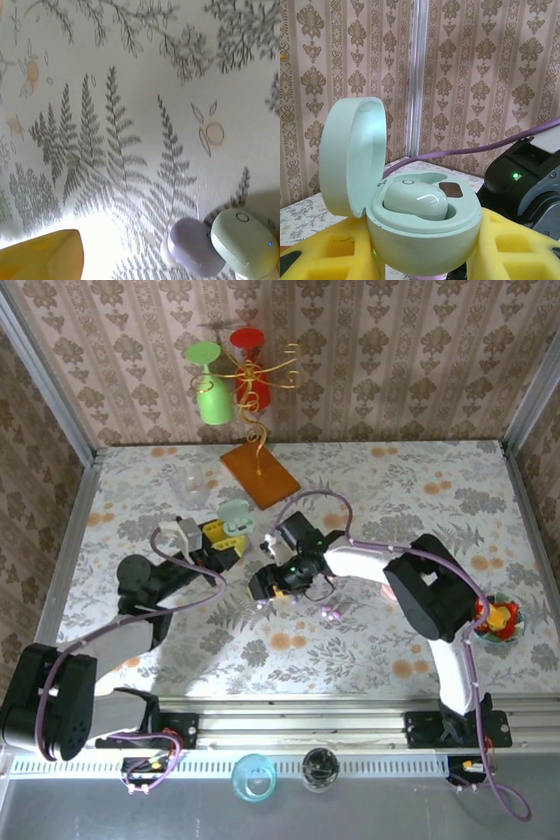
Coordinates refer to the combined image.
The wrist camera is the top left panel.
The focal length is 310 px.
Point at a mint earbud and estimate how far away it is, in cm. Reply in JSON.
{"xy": [244, 241], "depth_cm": 9.0}
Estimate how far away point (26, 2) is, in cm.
17.3
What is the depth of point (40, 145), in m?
0.183
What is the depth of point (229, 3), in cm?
9.5
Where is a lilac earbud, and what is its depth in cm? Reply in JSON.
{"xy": [194, 247], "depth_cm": 10.2}
